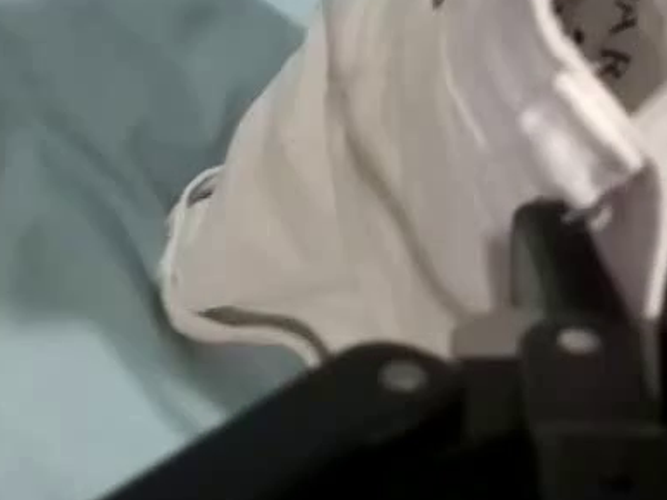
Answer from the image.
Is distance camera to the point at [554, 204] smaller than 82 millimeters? no
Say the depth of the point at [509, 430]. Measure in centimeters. Approximately 12.2 centimeters.
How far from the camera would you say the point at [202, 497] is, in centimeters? That's 10.4 centimeters.
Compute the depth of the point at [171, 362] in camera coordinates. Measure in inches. Close to 17.0 inches.
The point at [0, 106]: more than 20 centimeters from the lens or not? yes
